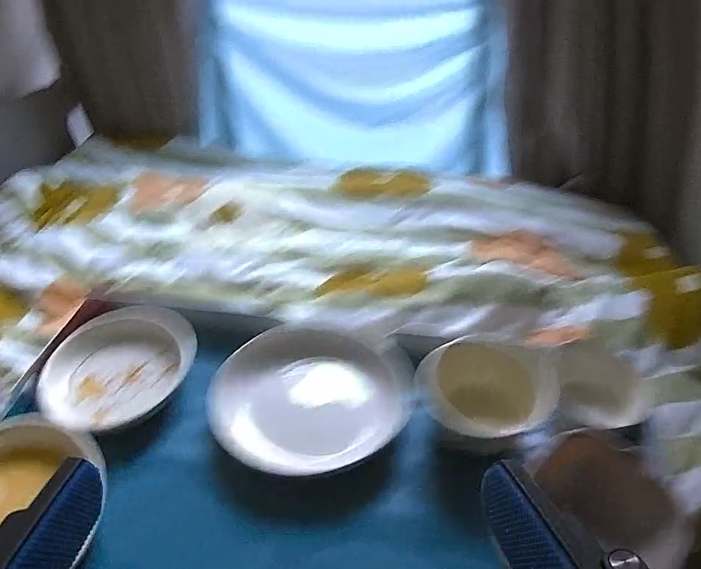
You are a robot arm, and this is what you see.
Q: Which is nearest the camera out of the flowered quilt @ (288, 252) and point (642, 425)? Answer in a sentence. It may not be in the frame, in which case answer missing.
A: Of point (642, 425) and the flowered quilt @ (288, 252), the one nearer the lens is point (642, 425).
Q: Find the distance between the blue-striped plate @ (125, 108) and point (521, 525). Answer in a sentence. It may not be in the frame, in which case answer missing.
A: missing
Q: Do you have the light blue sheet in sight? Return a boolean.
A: True
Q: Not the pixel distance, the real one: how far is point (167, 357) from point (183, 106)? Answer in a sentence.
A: The distance separating point (167, 357) and point (183, 106) is roughly 119.8 cm.
